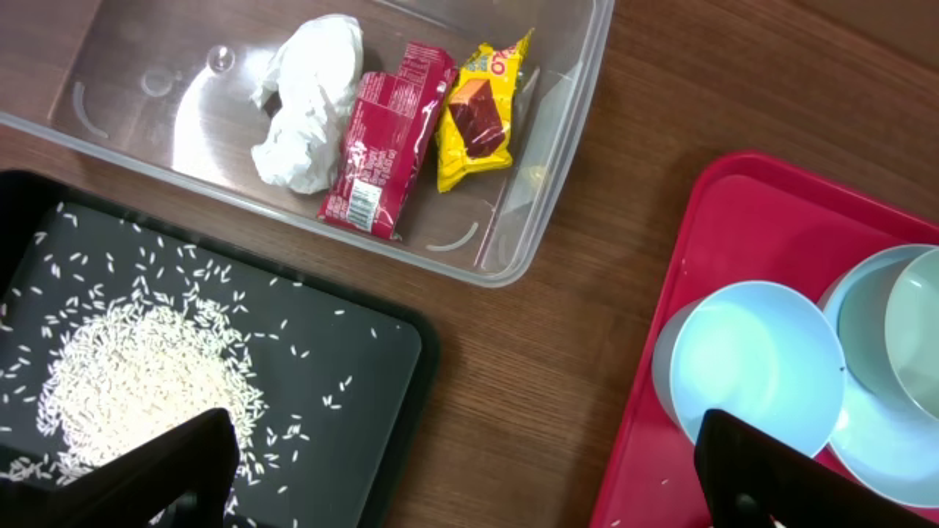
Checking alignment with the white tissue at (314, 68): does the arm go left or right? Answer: left
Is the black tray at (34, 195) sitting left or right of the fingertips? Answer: left
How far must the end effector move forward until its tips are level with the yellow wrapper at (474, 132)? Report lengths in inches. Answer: around 8.7 in
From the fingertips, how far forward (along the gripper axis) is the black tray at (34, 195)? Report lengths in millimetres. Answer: around 201 mm
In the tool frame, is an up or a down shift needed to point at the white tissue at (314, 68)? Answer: up
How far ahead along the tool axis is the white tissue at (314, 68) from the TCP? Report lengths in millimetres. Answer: around 227 mm
